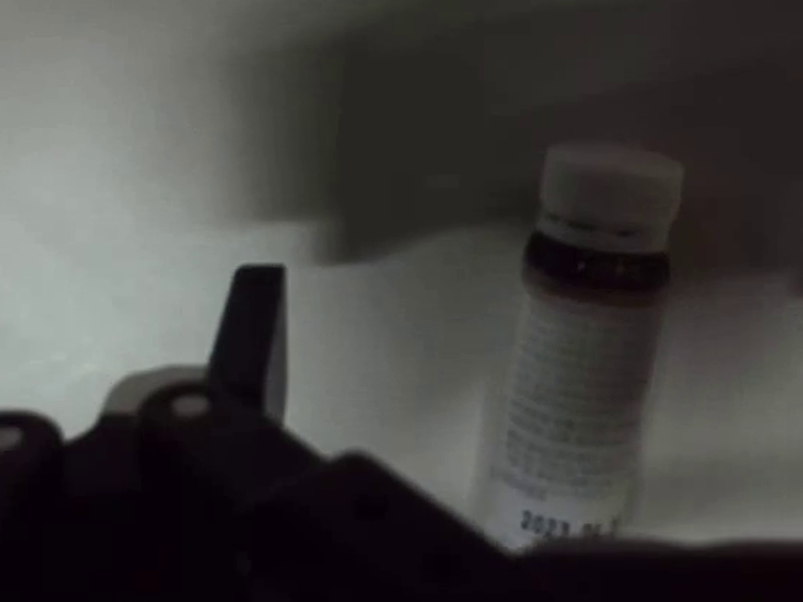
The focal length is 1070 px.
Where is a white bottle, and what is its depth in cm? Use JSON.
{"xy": [597, 263], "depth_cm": 17.3}
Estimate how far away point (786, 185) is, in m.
0.186
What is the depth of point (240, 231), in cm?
19.2
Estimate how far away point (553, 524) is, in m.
0.180
